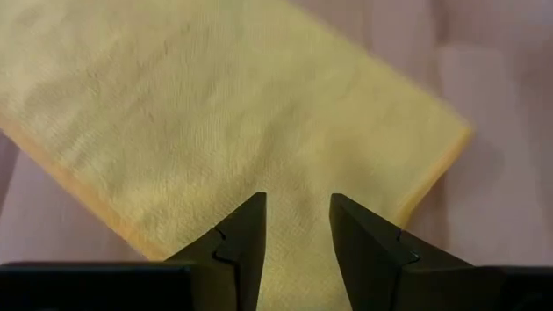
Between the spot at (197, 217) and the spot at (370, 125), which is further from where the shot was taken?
The spot at (370, 125).
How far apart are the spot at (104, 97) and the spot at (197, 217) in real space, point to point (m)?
Around 0.079 metres, point to point.
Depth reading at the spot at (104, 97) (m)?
Somewhere near 0.145 metres.
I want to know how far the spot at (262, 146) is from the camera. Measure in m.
I'd say 0.145 metres.
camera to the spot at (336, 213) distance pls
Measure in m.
0.097 metres.
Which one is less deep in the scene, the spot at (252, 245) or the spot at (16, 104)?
The spot at (252, 245) is nearer.
